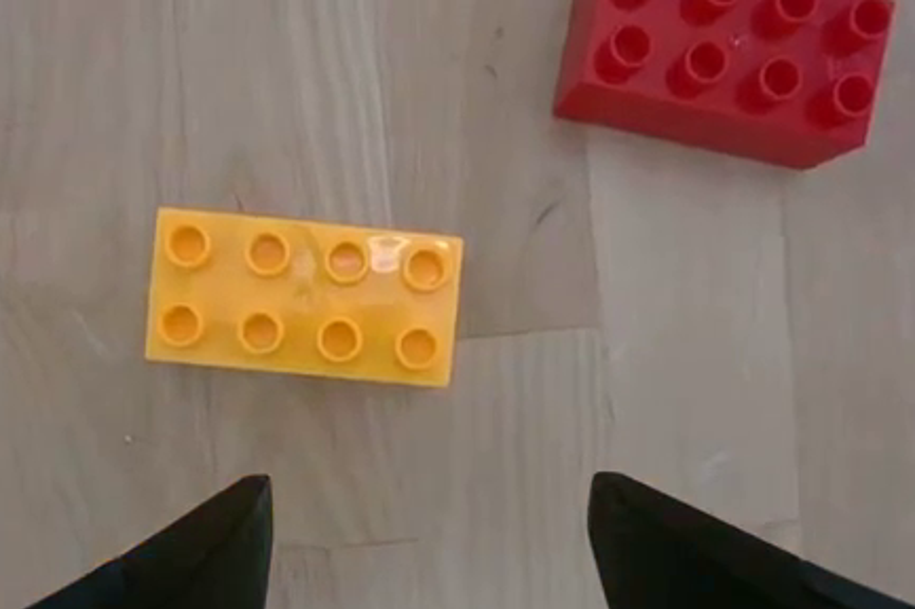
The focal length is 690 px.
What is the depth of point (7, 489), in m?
0.157
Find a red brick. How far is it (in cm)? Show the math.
Location: (732, 77)
Opposite edges: (558, 84), (878, 84)
Size in the image = 878 - 558 = 320 px
Physical size ≈ 6.4 cm
Distance from the camera = focal length × physical size / size in the image = 690 × 6.4 / 320 = 13.8 cm
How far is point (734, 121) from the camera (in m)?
0.146
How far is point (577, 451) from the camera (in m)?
0.162
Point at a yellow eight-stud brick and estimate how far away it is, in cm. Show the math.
Location: (307, 294)
Opposite edges: (151, 283), (457, 311)
Size in the image = √((457 - 151)² + (311 - 283)²) = 307 px
Physical size ≈ 6.2 cm
Distance from the camera = focal length × physical size / size in the image = 690 × 6.2 / 307 = 13.9 cm
